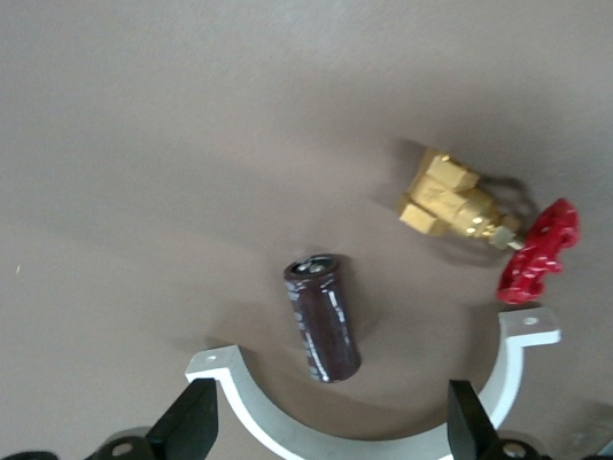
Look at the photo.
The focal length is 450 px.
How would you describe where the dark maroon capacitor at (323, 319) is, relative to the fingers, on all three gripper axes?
left by 0.8 cm, up by 1.8 cm, forward by 5.8 cm
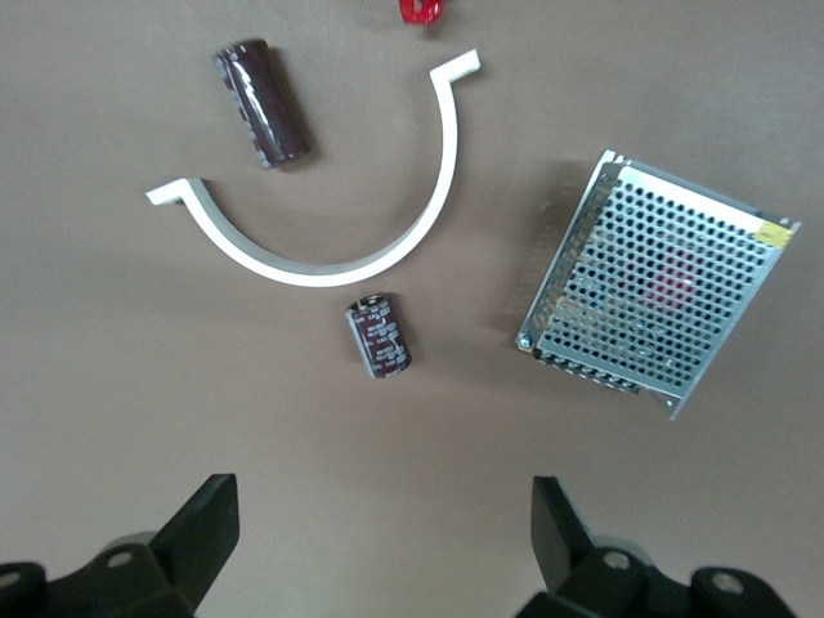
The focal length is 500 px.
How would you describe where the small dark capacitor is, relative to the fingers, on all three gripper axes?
left by 1.1 cm, up by 3.5 cm, forward by 14.9 cm
